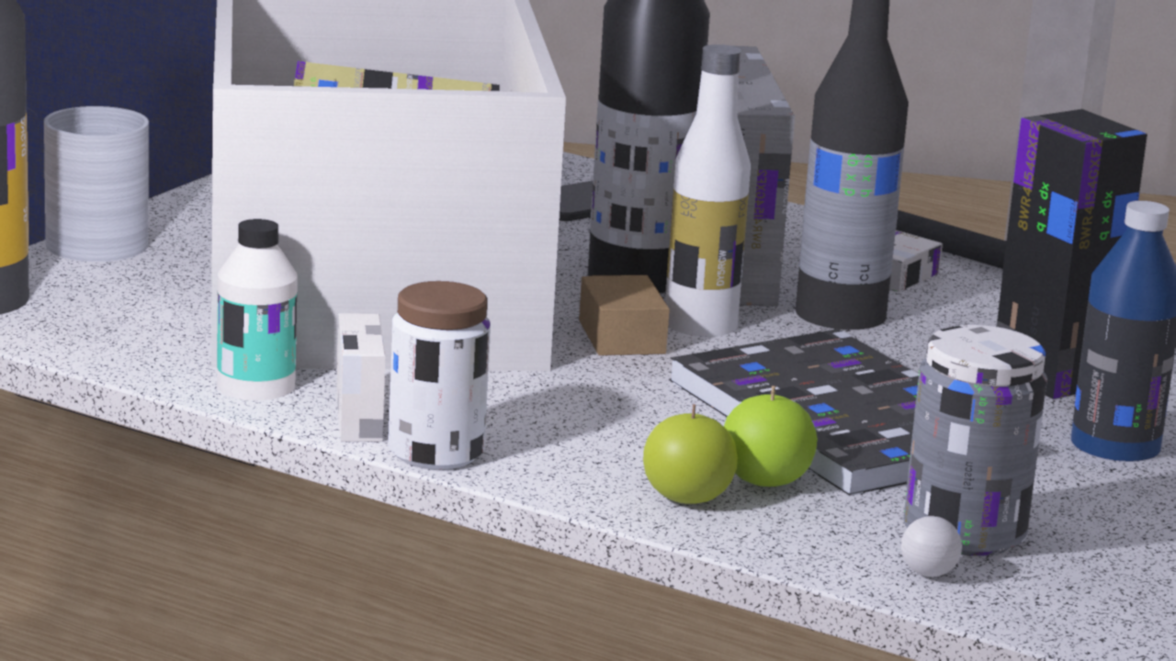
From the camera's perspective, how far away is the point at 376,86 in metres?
2.275

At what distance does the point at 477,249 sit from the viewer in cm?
208.0

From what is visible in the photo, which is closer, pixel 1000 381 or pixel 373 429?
pixel 1000 381

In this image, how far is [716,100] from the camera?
215.8cm

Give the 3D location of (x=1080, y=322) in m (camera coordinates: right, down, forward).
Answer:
(0.380, -0.006, 2.116)

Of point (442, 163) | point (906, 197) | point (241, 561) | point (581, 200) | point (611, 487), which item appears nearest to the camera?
point (611, 487)

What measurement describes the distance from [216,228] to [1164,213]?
2.286 ft

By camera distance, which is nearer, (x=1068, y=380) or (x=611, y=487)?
(x=611, y=487)

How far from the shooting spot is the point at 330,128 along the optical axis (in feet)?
6.667

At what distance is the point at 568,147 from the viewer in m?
5.124

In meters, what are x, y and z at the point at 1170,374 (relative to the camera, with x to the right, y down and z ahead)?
(0.428, 0.032, 2.017)

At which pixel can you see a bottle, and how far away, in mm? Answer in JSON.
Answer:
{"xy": [1128, 343], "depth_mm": 1989}

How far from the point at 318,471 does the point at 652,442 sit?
0.827 ft

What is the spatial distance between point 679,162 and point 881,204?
0.170 m

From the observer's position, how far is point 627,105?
2.246m

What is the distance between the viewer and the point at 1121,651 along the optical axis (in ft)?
5.686

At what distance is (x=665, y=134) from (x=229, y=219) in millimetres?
396

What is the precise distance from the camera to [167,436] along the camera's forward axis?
6.659 feet
